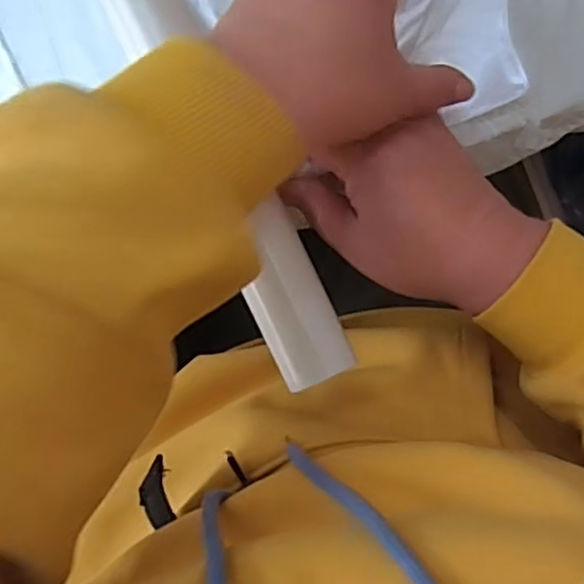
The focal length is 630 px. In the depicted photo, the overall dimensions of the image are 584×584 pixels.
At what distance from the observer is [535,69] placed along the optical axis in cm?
35.2

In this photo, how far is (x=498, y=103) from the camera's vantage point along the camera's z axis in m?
0.346

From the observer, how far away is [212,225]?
235mm

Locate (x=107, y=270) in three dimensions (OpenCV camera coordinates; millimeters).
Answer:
(-54, -7, 220)

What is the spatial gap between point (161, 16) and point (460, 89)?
158mm

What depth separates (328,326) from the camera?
33.7cm

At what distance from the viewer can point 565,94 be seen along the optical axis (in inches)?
13.78

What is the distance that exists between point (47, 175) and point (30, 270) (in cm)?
3.1

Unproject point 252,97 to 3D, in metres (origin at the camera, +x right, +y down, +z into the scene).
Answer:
(-0.011, -0.074, 0.250)

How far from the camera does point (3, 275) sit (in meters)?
0.211

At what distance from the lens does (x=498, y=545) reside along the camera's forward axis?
0.190 m

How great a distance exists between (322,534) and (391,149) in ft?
0.567

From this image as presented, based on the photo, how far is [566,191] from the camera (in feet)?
2.335

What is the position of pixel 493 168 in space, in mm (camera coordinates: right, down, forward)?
(134, -81, 389)

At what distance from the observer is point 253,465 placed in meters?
0.329
